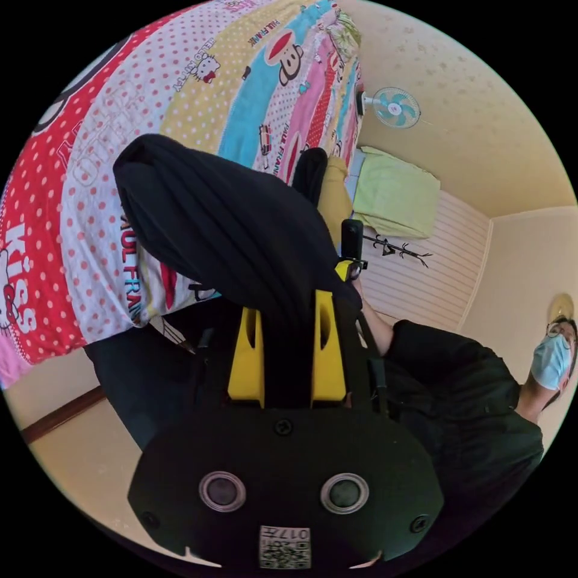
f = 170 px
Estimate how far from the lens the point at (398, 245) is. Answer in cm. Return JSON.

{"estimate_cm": 181.5}

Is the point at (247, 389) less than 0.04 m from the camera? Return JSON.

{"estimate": false}

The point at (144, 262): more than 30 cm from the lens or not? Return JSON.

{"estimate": false}

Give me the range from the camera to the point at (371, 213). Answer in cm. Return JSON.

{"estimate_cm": 160.0}

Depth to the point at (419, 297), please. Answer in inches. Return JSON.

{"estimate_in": 76.2}

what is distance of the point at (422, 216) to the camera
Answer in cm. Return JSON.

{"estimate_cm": 143.2}

